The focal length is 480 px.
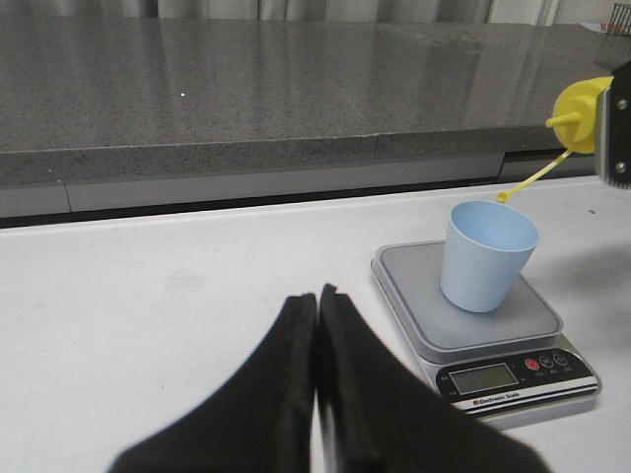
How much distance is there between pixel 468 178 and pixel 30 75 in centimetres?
65.2

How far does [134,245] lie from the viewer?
0.55 metres

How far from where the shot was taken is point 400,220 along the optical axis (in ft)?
2.07

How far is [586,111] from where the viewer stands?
1.167ft

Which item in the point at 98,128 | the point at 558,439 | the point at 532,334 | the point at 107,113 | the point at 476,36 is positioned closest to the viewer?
the point at 558,439

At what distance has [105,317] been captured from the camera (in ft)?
1.50

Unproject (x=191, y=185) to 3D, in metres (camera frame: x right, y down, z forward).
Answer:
(-0.154, -0.036, 0.597)

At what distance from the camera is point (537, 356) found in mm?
431

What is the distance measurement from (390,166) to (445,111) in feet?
0.40

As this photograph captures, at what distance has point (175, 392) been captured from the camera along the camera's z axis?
394mm

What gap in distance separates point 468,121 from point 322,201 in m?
0.23

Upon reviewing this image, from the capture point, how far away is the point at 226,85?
72.6 cm

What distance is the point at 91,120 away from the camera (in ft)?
1.92

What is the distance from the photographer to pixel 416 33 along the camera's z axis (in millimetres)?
1107

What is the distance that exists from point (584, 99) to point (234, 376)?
1.206 feet

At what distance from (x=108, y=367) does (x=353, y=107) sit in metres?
0.45

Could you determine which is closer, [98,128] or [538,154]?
[98,128]

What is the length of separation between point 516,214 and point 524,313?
0.307 feet

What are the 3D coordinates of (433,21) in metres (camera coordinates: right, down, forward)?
(0.305, -0.504, 1.267)

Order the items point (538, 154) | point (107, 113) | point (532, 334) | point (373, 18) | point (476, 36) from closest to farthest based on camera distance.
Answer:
point (532, 334)
point (107, 113)
point (538, 154)
point (476, 36)
point (373, 18)

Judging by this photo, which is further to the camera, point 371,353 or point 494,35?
point 494,35

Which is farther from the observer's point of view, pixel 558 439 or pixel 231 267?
pixel 231 267

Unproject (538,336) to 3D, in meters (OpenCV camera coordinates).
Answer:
(0.197, 0.108, 0.431)
